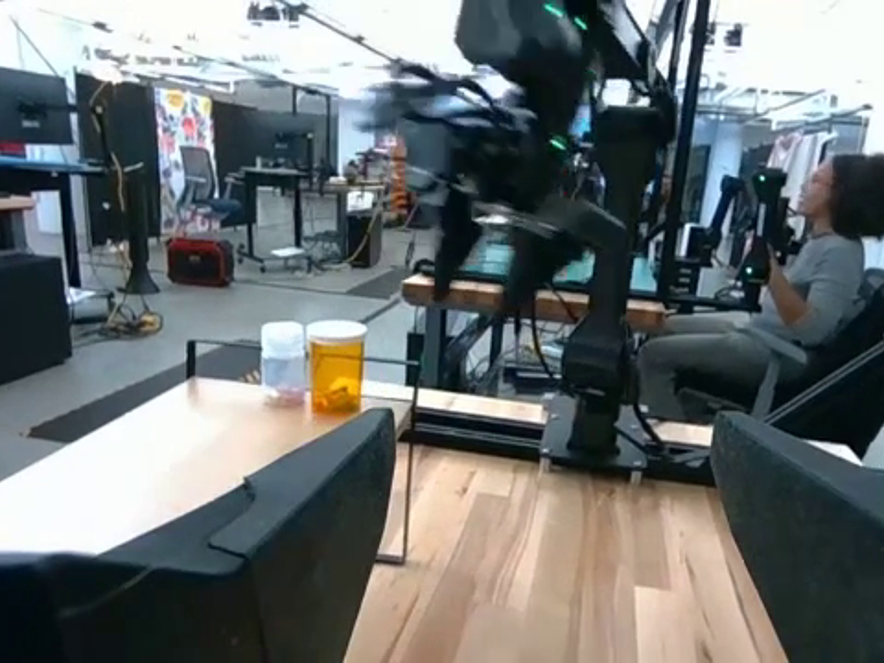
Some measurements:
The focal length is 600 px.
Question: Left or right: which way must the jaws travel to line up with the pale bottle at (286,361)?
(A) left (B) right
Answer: A

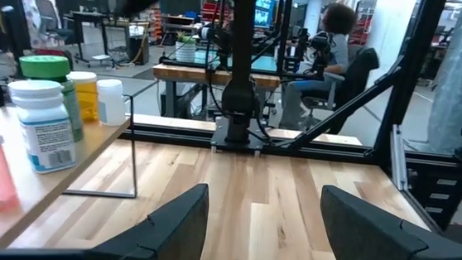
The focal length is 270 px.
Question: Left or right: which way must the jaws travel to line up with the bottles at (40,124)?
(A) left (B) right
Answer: A

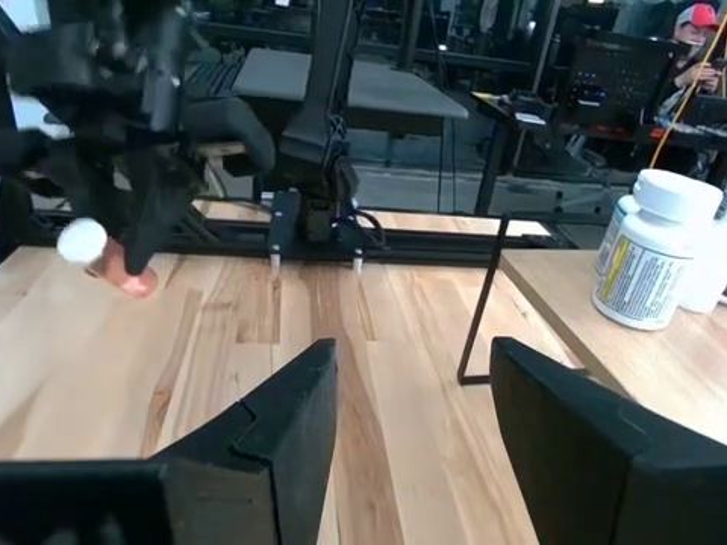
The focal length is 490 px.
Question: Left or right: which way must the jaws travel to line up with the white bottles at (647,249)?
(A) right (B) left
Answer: A

